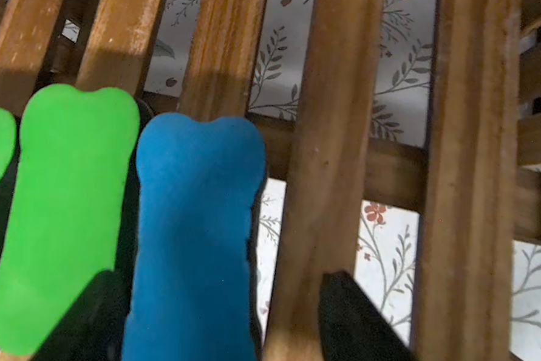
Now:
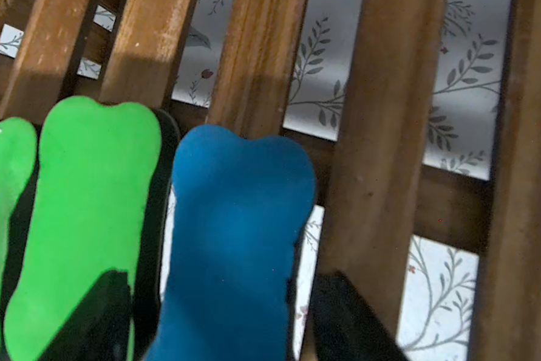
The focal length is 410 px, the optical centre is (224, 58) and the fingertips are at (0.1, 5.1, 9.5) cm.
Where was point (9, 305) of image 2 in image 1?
out of view
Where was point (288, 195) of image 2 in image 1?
[243, 167]
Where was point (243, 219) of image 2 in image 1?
[205, 189]
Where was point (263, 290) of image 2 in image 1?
[226, 250]
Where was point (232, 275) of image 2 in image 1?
[197, 239]
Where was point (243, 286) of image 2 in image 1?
[208, 248]
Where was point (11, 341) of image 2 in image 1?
out of view
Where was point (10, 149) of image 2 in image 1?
out of view
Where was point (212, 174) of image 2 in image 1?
[175, 153]
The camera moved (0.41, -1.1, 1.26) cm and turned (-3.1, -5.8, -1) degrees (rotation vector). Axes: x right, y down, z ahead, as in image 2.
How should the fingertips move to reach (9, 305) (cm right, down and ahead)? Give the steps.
Match in image 1: out of view, so can't triangulate
Estimated depth: about 11.5 cm
Right of the camera: about -6.0 cm
Down from the camera: about 6.5 cm
From the fingertips = (right, down, depth) - fingertips = (-6.0, 6.5, 11.5) - (0.1, 5.1, 9.5) = (-6.1, 1.4, 2.0) cm
Between the fingers? no
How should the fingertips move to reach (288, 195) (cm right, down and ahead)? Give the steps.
Match in image 1: (243, 167)
Lens distortion: small
With the camera's turn undone = (243, 167) rotated by (3.1, 5.8, 1) degrees = (283, 145)
Disparity in y = 145 - 195 = -50 px
Pixels from centre = 145 - 58 = 87 px
Depth = (focal length * move down - pixels from centre * move ahead) / disparity = (410 * (-1.1) - 87 * 1.26) / (-50) = (-451 - 109.62) / (-50) = -560.62 / (-50) = 11.2 cm
Right of the camera: about 1.7 cm
Down from the camera: about 3.5 cm
From the fingertips = (right, down, depth) - fingertips = (1.7, 3.5, 11.2) - (0.1, 5.1, 9.5) = (1.6, -1.6, 1.7) cm
Between the fingers? no
